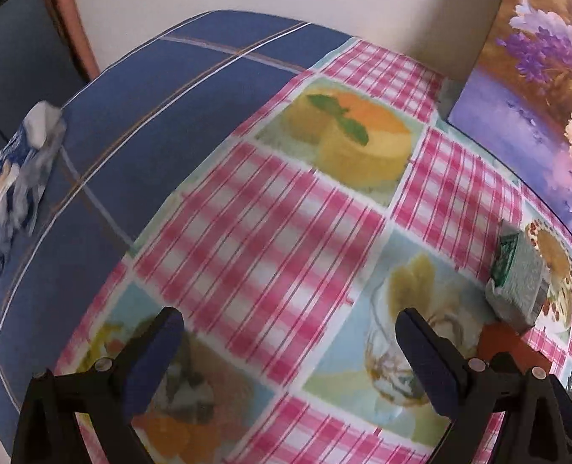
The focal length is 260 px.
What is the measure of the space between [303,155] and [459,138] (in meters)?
0.163

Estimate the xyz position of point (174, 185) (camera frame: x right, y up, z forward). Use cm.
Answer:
(-8.0, 3.3, 17.2)

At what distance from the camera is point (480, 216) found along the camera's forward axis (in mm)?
166

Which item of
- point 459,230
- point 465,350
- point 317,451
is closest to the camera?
point 317,451

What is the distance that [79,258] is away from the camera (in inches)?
5.85

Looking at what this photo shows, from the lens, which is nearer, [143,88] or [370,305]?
[370,305]

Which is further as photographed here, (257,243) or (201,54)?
(201,54)

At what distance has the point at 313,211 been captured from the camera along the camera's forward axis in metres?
0.164

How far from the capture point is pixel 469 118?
0.188 meters

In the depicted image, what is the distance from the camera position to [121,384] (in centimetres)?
5.6

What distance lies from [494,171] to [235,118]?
24.5cm

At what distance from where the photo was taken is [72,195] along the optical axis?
0.171 meters

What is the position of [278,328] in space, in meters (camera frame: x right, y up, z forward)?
(-0.004, -0.053, 0.135)

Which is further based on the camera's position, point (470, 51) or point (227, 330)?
point (470, 51)

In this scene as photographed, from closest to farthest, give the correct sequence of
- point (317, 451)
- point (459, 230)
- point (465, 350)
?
point (317, 451)
point (465, 350)
point (459, 230)

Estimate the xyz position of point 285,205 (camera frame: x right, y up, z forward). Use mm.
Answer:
(0, 17, 166)

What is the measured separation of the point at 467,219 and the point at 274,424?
19.3 cm

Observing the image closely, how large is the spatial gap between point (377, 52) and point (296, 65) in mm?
119

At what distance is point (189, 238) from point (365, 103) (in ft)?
0.619

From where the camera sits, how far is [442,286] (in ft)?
0.473

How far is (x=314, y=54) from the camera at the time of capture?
0.247 metres

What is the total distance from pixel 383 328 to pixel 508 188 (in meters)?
0.189

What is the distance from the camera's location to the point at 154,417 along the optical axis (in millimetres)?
110
